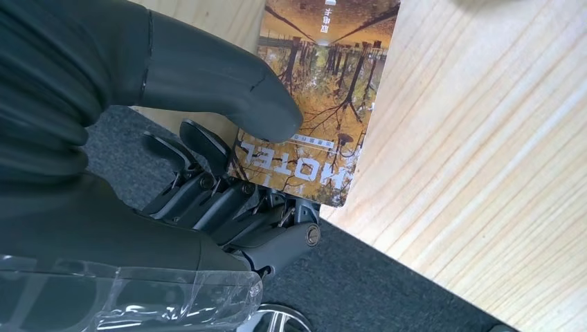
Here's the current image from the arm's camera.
**Question:** Is the spot at (447, 308) in front of the spot at (412, 135), as seen from the camera? True or false?
**Answer:** False.

**Question:** How far is the spot at (489, 68) from me, looking through this camera?
**Answer:** 12.4 centimetres or so.

**Question:** Where along the depth axis is the spot at (496, 164), counting from the camera?
**Answer:** 13.8 centimetres.

**Question:** How far away from the viewer does the spot at (545, 272) sit?
**Answer:** Somewhere near 15.6 centimetres.

